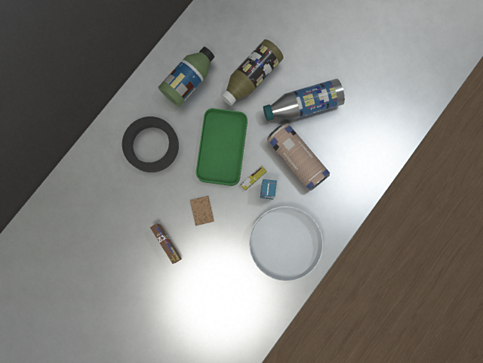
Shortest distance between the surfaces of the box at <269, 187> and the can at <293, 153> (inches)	1.6
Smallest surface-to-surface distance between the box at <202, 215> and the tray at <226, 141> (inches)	1.0
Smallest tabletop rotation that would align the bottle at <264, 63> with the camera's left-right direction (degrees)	48
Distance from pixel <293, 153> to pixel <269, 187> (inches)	3.2
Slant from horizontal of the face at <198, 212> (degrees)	0
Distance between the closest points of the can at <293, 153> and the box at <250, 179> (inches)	1.5
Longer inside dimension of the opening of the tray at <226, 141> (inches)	5.6
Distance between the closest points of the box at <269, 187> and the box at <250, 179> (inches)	0.4
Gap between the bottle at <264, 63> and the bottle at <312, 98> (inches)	1.4
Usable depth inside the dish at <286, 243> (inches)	1.3
